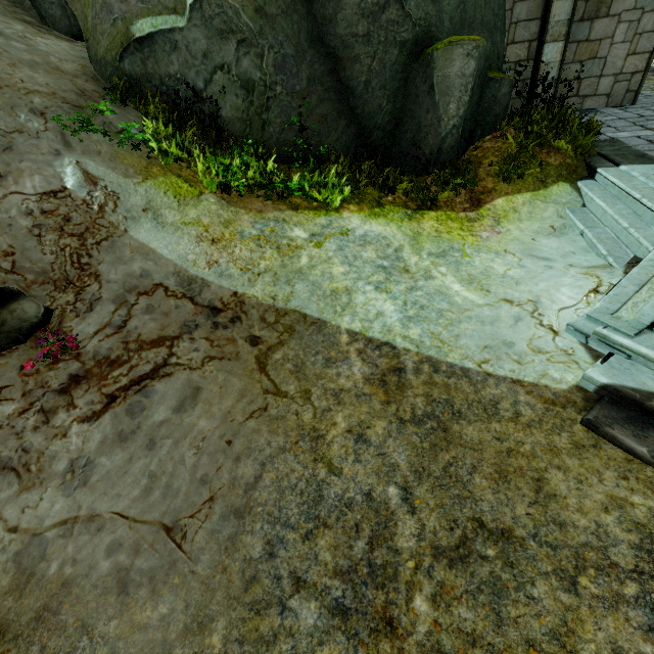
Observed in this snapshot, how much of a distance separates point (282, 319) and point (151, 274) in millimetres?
2012

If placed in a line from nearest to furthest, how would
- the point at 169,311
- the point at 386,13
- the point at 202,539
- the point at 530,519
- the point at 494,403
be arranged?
1. the point at 530,519
2. the point at 202,539
3. the point at 494,403
4. the point at 169,311
5. the point at 386,13

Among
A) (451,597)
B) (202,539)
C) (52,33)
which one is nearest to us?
(451,597)

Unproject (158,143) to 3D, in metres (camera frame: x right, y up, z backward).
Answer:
(-3.10, 3.38, -6.03)

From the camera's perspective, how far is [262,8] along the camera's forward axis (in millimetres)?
6121

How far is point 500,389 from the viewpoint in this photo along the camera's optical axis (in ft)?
12.2

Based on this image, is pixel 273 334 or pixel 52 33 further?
pixel 52 33

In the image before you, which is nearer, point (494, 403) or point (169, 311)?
point (494, 403)

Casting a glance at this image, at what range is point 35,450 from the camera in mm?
3463

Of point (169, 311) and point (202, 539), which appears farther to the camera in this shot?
point (169, 311)

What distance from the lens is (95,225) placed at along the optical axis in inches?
194

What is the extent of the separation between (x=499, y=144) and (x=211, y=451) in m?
8.12

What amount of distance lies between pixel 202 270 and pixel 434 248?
3.83 m

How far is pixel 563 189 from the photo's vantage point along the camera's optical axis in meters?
6.19

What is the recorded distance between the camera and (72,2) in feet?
23.0

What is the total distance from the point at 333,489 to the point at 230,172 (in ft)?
18.6

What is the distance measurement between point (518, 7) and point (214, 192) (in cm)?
923

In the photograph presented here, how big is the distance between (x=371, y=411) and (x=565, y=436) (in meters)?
1.93

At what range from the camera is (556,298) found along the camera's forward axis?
4.39 m

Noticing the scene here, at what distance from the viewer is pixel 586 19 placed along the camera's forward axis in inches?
341

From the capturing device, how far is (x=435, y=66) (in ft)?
20.3

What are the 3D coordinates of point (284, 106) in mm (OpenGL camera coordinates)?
(-881, 4575, -6793)

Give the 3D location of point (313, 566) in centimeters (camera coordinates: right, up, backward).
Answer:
(-13, -217, -297)
